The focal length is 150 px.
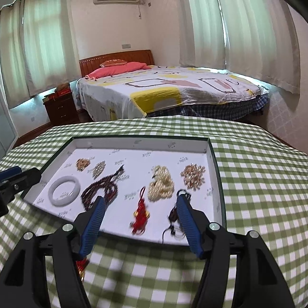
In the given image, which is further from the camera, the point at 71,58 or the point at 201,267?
the point at 71,58

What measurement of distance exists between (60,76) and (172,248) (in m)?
2.529

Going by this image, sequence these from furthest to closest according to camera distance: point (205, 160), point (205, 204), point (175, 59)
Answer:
1. point (175, 59)
2. point (205, 160)
3. point (205, 204)

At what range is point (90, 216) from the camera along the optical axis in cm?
8.1

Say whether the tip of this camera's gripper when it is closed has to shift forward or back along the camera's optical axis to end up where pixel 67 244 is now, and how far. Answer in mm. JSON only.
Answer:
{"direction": "back", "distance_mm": 74}

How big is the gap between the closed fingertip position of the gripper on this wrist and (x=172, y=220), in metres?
0.078

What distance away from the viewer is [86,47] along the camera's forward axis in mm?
1751

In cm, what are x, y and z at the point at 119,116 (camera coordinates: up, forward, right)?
(16.6, 61.7, -14.9)

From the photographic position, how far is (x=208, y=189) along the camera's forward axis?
0.720ft

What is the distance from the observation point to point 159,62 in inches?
92.48

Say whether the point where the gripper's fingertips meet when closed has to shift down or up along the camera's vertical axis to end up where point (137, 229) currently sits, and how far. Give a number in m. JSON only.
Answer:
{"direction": "down", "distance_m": 0.053}

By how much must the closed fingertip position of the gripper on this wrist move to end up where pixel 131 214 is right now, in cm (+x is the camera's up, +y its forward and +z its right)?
(-4.2, 6.5, -2.0)

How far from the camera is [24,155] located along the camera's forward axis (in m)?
0.361

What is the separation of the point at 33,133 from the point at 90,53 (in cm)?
168.9

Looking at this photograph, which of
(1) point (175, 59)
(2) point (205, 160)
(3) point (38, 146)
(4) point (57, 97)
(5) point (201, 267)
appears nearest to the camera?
(5) point (201, 267)

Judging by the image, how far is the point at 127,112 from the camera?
1.721ft

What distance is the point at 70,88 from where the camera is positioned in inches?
74.25

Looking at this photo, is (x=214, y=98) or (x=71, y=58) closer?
(x=214, y=98)

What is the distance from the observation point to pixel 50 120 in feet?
5.593

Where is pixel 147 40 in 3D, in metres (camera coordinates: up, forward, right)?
(2.252, 2.213, -0.065)

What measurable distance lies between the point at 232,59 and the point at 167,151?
1.626 meters

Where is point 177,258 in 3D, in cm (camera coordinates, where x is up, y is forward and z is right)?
(-12.2, 13.9, 3.1)

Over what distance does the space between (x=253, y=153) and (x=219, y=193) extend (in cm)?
19.5

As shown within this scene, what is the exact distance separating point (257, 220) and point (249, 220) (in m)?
0.017

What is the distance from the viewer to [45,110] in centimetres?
184.2

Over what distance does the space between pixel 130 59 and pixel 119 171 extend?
2.665 meters

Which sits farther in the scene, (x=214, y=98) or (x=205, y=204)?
(x=214, y=98)
